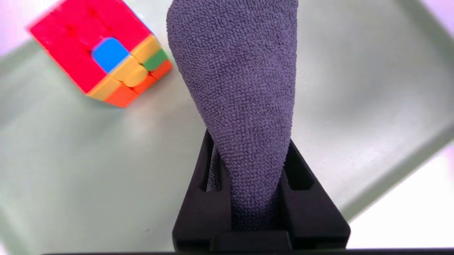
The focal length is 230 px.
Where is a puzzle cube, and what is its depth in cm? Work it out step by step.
Location: (90, 33)
Edges: (68, 76), (136, 16)
Size in pixels = √((136 - 68)² + (76 - 16)²) = 91 px
Real size ≈ 5.5 cm
Distance = focal length × real size / size in pixels = 230 × 5.5 / 91 = 13.9 cm
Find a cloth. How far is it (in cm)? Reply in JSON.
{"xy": [232, 35], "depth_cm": 7.8}
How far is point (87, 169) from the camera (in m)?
0.188
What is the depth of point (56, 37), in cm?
13.8
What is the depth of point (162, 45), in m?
0.197
